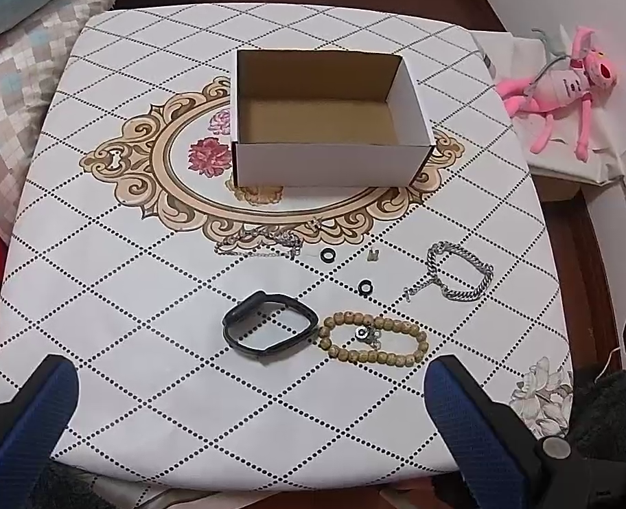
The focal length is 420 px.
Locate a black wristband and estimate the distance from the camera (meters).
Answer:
(270,323), 0.344 meters

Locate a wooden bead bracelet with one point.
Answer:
(373, 339)

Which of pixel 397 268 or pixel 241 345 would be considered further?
pixel 397 268

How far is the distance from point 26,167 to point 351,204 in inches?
14.17

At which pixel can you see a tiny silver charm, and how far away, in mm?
[374, 255], 381 mm

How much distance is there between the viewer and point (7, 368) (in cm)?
28.8

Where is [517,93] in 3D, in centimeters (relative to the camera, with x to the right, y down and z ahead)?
(47.9, -35.4, 83.2)

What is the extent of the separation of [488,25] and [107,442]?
155.1 centimetres

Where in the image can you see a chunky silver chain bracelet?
(458,274)

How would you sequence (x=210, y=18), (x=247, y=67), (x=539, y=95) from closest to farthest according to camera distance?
1. (x=247, y=67)
2. (x=210, y=18)
3. (x=539, y=95)

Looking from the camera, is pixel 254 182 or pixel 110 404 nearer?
pixel 110 404

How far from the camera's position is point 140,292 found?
1.105ft

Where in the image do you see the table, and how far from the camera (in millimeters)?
(177, 422), 302 millimeters

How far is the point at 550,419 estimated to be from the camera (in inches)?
13.59

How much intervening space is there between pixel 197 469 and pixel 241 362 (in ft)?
0.313

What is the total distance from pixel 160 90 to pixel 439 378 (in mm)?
430

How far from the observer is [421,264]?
38.5 cm

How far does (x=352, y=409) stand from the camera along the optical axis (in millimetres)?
327

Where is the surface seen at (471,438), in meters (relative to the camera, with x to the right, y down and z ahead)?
(0.039, 0.044, 0.089)

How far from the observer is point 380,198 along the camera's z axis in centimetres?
40.4

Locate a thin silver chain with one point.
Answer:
(259,243)

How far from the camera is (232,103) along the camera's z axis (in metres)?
0.337

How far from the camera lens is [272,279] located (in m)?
0.359
